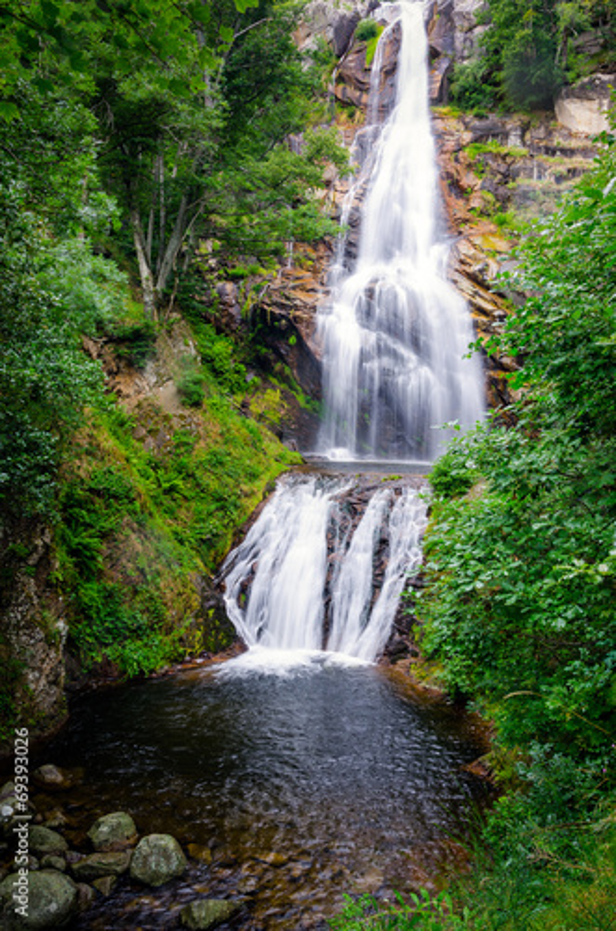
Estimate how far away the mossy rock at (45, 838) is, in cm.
392.0
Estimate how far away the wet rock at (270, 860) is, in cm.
397.7
